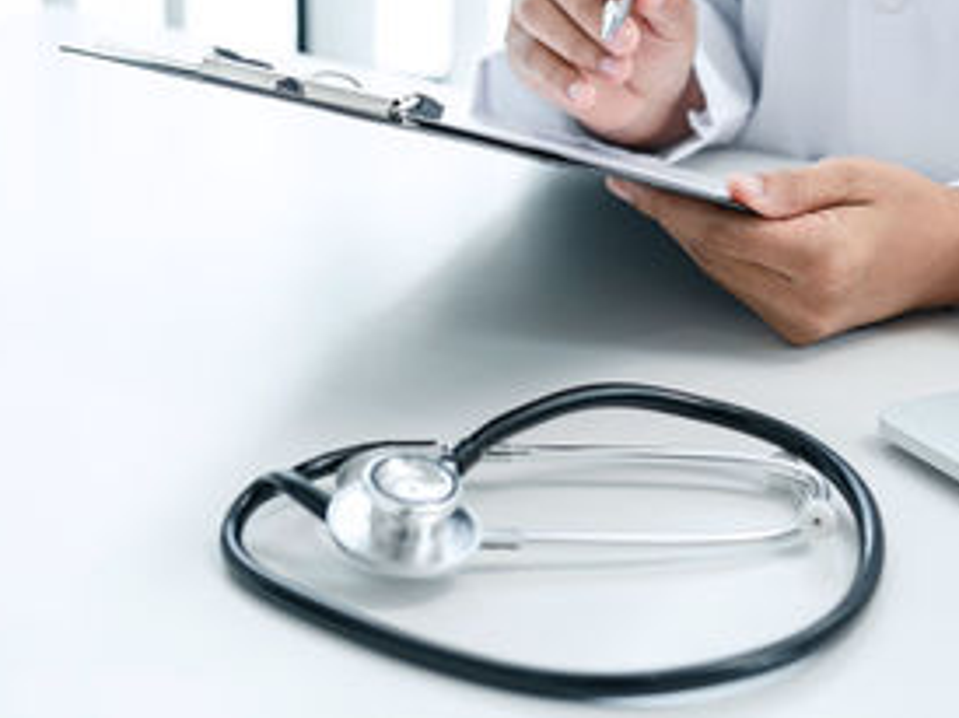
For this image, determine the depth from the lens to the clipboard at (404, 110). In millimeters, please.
1060 millimeters

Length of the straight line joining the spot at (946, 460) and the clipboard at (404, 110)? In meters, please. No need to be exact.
0.25 meters

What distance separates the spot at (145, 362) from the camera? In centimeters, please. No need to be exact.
112 centimeters

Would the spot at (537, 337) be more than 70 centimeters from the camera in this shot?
yep

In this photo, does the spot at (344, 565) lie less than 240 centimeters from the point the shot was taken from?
yep

